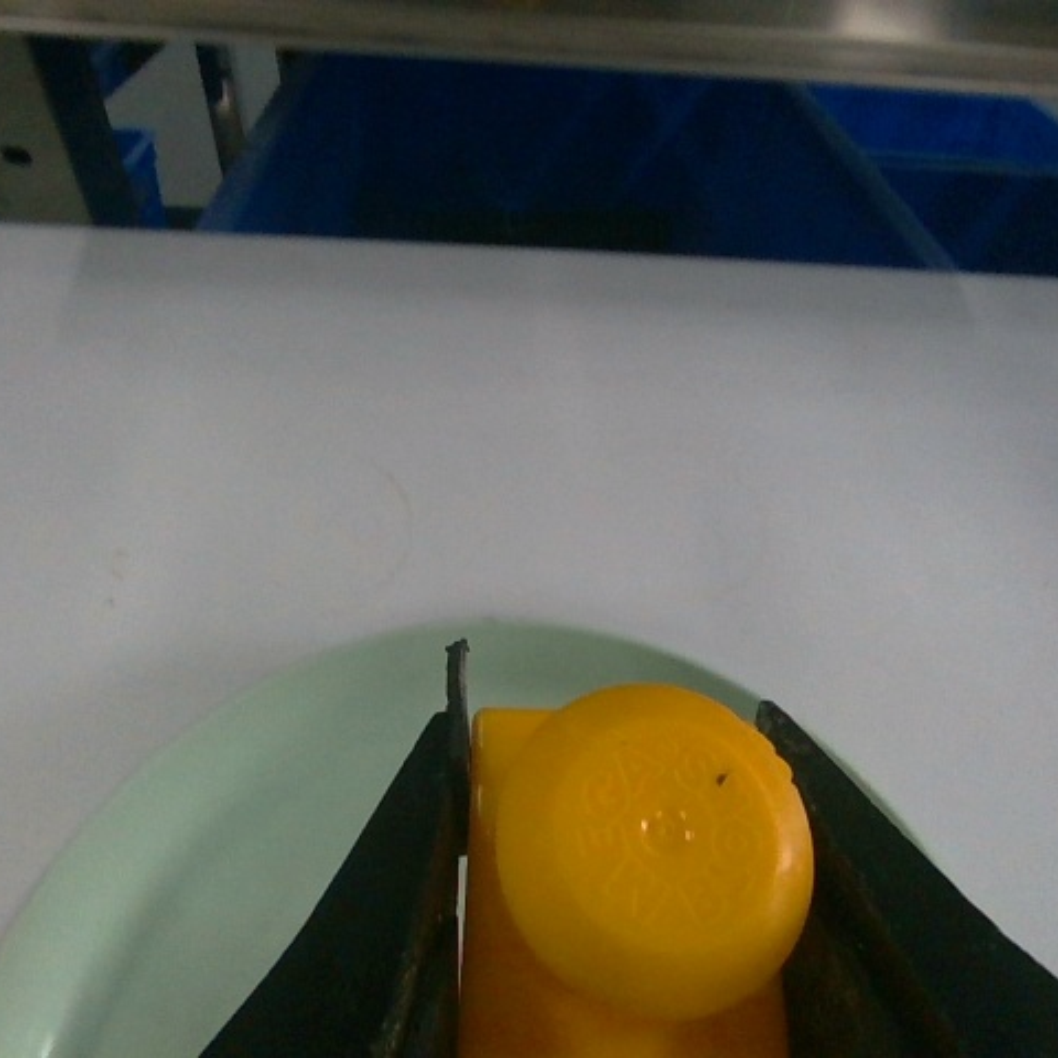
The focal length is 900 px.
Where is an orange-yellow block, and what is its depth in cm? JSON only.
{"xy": [640, 858], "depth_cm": 6.9}
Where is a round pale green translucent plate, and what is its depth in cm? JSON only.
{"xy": [188, 882], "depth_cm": 17.6}
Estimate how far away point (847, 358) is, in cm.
29.2
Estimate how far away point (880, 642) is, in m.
0.228
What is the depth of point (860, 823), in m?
0.079
